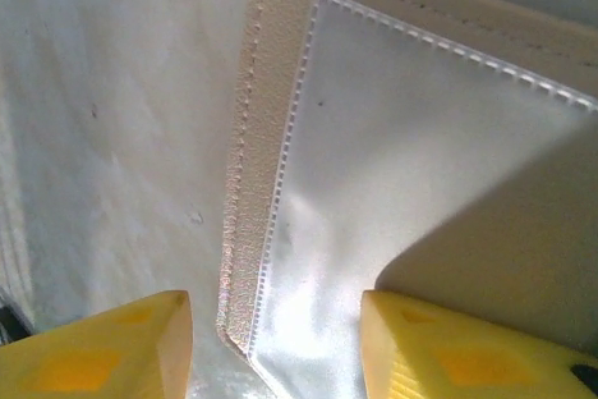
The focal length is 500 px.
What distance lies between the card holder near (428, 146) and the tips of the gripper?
4.3 cm.
